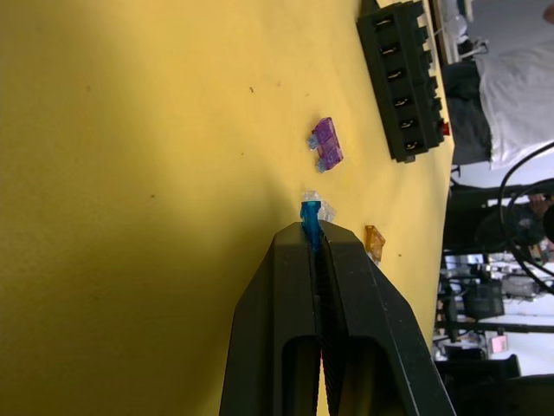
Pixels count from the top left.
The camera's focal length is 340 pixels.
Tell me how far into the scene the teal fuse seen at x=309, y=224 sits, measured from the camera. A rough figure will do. 9 cm
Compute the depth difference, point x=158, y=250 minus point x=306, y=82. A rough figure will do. -7 cm
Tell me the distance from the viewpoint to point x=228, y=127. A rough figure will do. 9 cm
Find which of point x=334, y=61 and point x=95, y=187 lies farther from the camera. Point x=334, y=61
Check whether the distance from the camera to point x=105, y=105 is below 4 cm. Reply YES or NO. NO
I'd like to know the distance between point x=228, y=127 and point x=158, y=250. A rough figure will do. 4 cm
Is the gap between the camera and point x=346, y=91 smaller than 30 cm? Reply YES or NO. YES
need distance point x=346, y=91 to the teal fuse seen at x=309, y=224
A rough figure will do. 11 cm
